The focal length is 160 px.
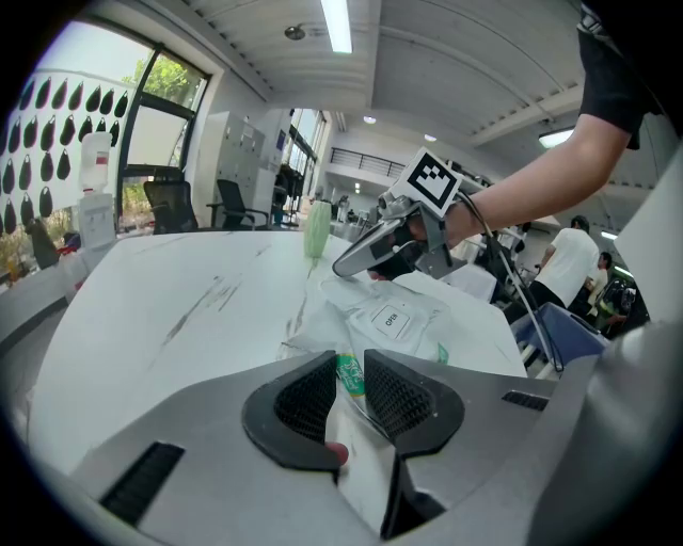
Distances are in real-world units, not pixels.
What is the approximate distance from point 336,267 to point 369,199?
5.63m

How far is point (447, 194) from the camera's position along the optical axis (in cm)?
16.4

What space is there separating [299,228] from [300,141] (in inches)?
134.19

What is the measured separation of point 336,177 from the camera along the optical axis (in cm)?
505.0

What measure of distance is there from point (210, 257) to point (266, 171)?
308.2 centimetres

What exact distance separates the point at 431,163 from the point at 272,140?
4.16m

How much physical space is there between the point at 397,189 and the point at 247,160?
2768 mm

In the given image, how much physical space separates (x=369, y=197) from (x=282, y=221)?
10.152ft

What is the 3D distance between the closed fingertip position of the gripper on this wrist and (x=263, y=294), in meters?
0.14

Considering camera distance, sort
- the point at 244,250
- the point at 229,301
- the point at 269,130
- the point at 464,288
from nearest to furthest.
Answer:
the point at 229,301
the point at 244,250
the point at 464,288
the point at 269,130

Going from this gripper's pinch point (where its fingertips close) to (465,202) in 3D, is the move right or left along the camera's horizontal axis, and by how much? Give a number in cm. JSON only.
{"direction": "right", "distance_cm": 15.6}

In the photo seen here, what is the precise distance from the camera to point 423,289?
36.3cm

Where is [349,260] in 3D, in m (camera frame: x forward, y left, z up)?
(0.198, -0.004, 0.016)

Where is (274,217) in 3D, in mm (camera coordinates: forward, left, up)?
(3460, 1661, 1318)

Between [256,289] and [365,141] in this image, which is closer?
[256,289]

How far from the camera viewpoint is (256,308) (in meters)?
0.17

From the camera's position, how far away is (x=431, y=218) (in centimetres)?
17.1

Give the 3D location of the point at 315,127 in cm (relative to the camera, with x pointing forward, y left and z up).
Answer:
(455.8, 110.5, 526.7)

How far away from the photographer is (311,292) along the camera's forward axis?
230 mm

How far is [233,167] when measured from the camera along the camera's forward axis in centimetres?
168.0

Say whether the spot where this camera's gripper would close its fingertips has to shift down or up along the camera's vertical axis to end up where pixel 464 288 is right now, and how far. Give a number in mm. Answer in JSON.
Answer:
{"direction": "down", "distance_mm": 138}

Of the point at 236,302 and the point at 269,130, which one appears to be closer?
the point at 236,302

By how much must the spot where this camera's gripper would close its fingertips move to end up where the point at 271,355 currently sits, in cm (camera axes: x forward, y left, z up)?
(0.6, 6.9, -1.4)

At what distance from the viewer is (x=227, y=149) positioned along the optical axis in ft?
4.79

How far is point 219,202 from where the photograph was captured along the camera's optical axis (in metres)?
1.65

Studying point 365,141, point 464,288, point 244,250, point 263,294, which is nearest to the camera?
point 263,294

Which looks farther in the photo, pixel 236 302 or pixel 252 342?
pixel 236 302
